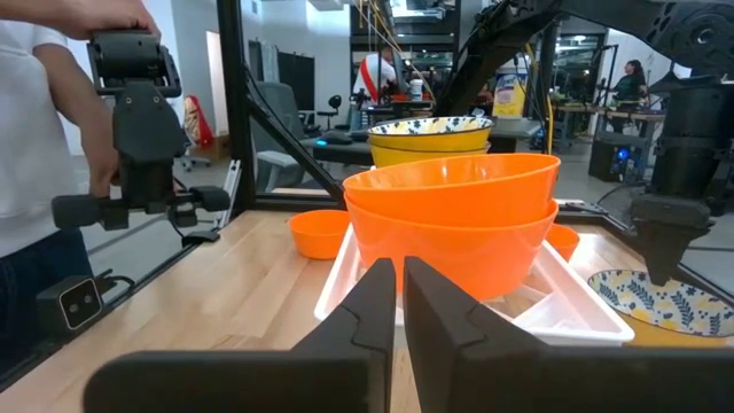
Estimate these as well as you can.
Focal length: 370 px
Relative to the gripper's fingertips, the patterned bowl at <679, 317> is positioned 32.4 centimeters to the right, 18.8 centimeters down and 23.0 centimeters forward.
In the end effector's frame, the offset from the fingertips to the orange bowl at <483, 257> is 4.3 centimeters to the right, 2.3 centimeters down and 5.2 centimeters forward.
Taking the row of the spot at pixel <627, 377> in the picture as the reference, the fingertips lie above it.
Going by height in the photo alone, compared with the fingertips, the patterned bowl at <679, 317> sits lower.
